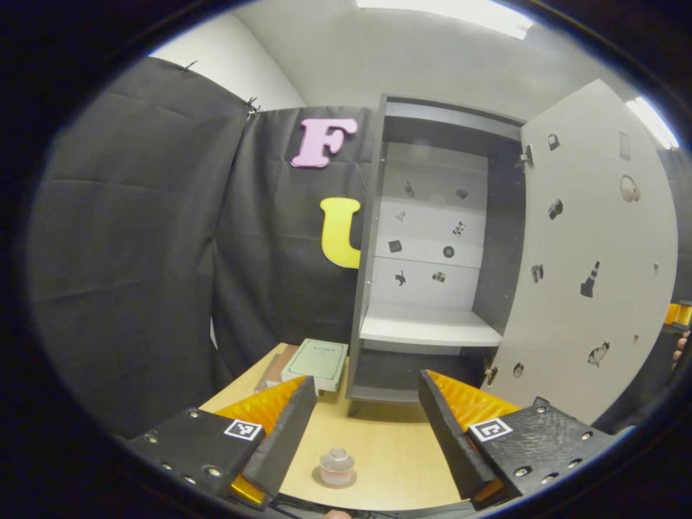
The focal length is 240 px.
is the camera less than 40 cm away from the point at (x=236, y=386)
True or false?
False.
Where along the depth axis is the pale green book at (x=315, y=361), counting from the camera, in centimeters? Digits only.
74.4
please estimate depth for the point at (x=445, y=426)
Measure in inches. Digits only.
2.9
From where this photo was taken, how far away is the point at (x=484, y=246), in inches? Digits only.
28.1
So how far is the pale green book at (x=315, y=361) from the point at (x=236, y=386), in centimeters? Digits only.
33.8
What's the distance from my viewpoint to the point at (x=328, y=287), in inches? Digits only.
40.0
